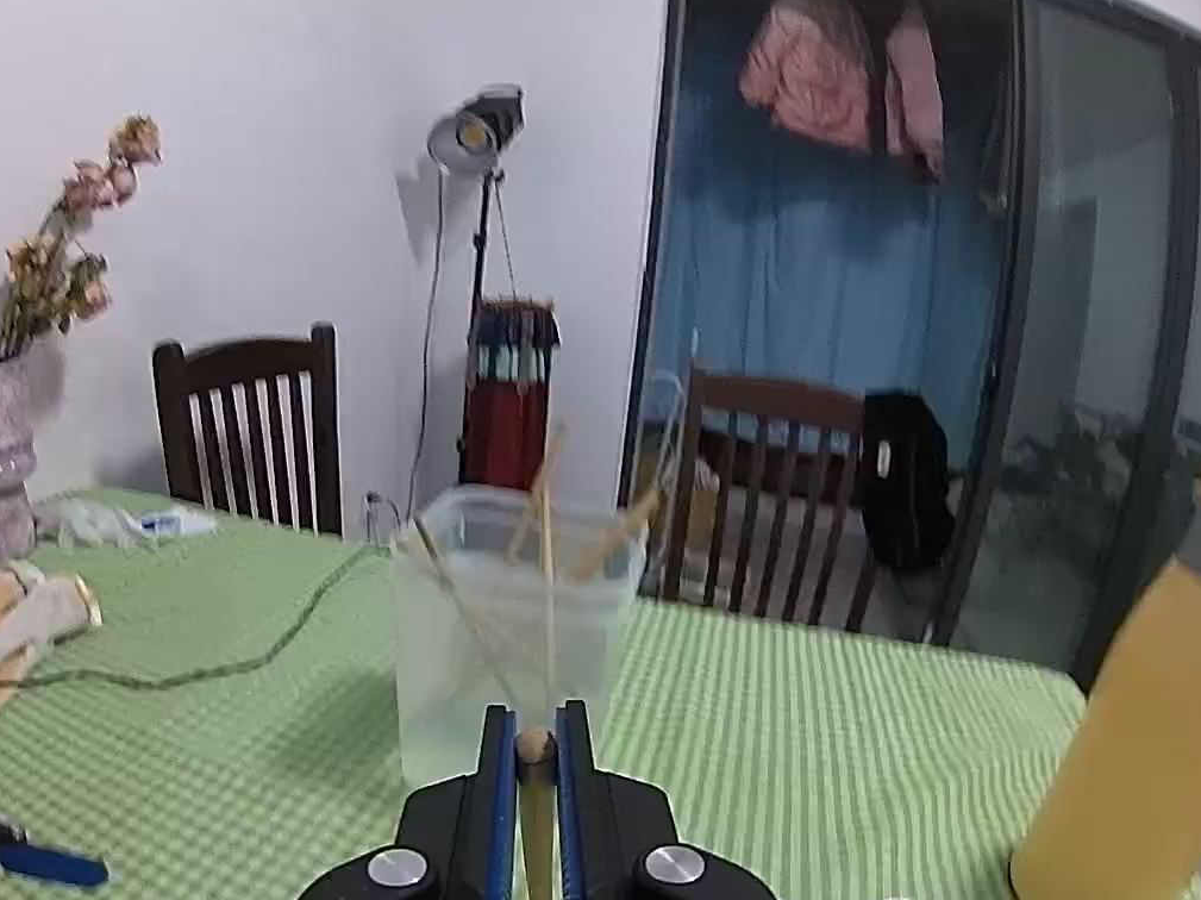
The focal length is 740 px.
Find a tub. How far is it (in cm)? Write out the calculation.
Position in the image: (512, 641)
Edge pixels: (396, 636), (628, 629)
Span in the image = √((628 − 396)² + (636 − 629)²) = 232 px
Real span ≈ 14.6 cm
Distance from the camera = focal length × real span / span in the image = 740 × 14.6 / 232 = 46.6 cm
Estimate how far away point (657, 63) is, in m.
1.769
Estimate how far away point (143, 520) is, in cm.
87.6
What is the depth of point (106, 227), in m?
0.917
